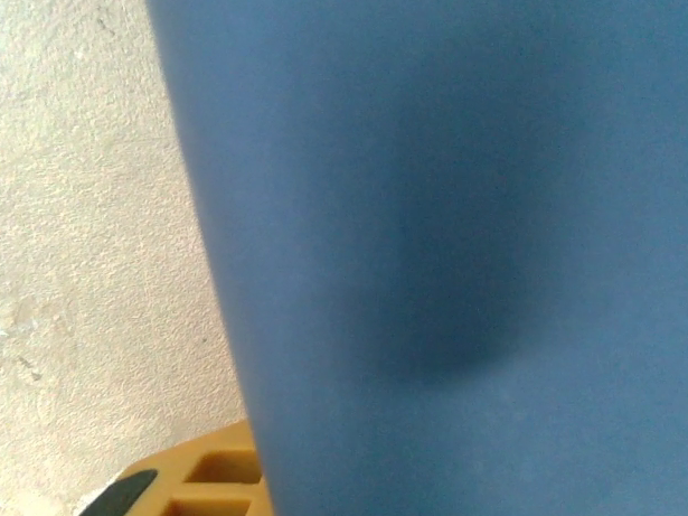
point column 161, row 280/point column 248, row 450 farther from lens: Point column 161, row 280
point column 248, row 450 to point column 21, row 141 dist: 7.9 centimetres
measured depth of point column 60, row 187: 9.2 centimetres
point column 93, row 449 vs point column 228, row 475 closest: Point column 228, row 475
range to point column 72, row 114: 9.1 centimetres
